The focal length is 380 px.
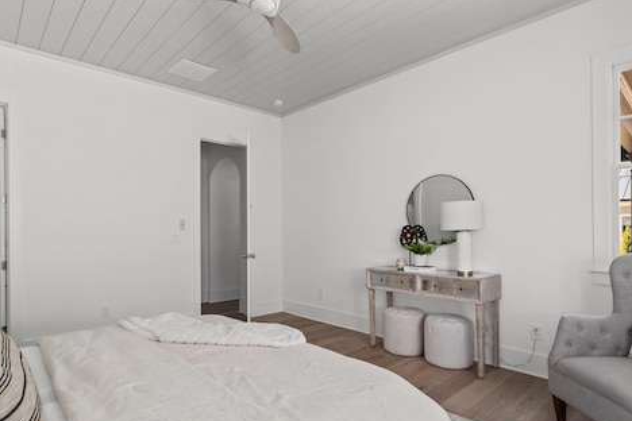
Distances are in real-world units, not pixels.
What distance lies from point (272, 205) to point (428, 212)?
2.20 m

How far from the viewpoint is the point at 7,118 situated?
10.2 feet

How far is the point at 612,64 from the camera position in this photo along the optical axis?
9.32 feet

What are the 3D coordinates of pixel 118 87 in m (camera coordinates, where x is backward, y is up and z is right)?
(-3.77, 1.24, -2.00)

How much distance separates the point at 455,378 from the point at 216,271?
3.95 metres

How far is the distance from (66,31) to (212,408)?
10.4ft

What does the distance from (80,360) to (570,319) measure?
2.62 meters

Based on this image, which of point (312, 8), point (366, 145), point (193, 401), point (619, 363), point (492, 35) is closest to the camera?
point (193, 401)

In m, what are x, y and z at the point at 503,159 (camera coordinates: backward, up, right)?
(-3.30, 0.41, 1.53)

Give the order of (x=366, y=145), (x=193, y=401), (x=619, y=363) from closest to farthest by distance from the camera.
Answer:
(x=193, y=401) < (x=619, y=363) < (x=366, y=145)

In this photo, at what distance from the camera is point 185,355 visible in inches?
69.9

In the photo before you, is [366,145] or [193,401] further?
[366,145]

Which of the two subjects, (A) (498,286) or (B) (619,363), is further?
(A) (498,286)

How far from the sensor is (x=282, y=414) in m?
1.21

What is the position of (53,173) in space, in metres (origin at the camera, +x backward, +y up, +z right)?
(-3.31, 0.33, -2.39)

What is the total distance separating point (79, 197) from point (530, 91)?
4.00 meters

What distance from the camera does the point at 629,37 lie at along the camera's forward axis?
2.77 metres

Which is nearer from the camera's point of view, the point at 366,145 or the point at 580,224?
the point at 580,224

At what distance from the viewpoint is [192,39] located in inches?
125

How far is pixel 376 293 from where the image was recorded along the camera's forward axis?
4.11 metres

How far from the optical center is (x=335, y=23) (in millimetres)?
3015

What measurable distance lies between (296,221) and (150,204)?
6.17 ft

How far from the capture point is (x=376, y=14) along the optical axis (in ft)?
9.55
